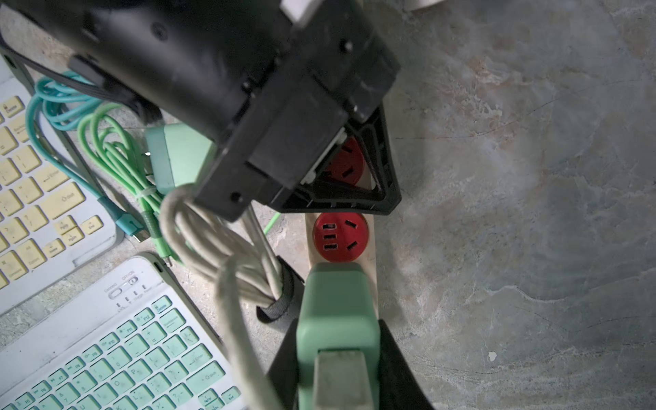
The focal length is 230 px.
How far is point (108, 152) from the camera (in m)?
0.152
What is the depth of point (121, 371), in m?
0.181
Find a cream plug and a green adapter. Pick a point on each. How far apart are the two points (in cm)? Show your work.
Cream plug: pixel (340, 376), depth ≈ 6.1 cm
Green adapter: pixel (337, 305), depth ≈ 7.6 cm
Difference in the image plane ≈ 1.1 cm
Depth difference = 7.6 − 6.1 = 1.5 cm
Total distance = √(difference in the image plane² + depth difference²) = √(1.1² + 1.5²) = 1.9 cm
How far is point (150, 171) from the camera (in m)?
0.163
